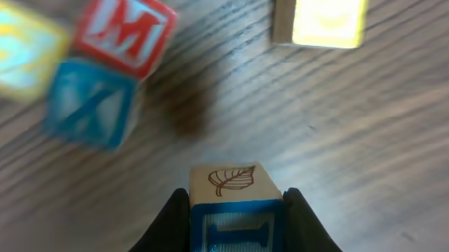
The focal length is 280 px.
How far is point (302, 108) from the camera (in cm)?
15.6
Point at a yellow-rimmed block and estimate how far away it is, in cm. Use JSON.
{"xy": [15, 43], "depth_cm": 10.1}
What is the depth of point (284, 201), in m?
0.086
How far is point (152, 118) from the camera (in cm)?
14.5
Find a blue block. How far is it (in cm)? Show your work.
Position in the image: (92, 92)
Opposite edges: (49, 94), (131, 112)
Size in pixels = sqrt((131 - 49)**2 + (112 - 94)**2) = 84 px
Real size ~ 3.2 cm
Distance = focal length * real size / size in pixels = 280 * 3.2 / 84 = 10.7 cm
